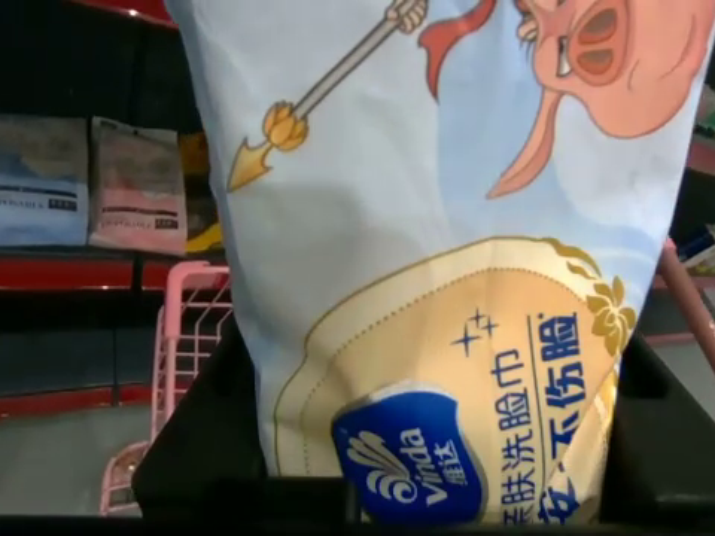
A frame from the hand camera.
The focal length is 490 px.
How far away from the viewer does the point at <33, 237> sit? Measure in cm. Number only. 58.4
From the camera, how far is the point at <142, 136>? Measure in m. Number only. 0.729
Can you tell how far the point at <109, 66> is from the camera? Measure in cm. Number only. 68.9
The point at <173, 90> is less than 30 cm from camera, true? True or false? false
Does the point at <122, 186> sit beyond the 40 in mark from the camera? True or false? false
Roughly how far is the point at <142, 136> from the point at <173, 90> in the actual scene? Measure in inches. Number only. 3.4
